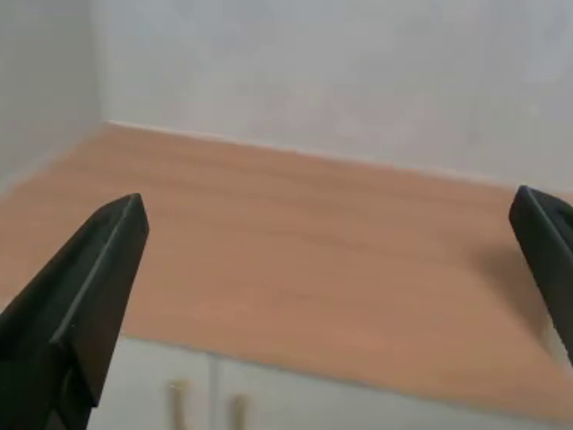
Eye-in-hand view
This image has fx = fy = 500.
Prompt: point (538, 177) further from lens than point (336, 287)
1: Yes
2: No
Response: 1

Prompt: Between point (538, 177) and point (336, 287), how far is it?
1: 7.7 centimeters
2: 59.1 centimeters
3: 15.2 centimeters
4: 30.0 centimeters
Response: 2

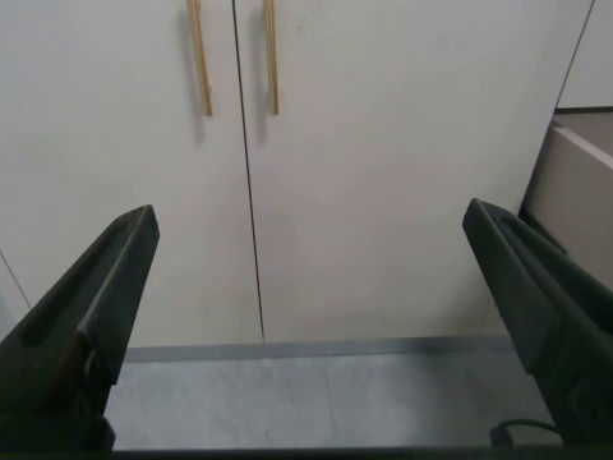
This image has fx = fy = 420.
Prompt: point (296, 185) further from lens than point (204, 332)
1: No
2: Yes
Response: 1

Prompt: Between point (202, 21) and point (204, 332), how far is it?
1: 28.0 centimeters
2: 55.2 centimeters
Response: 2

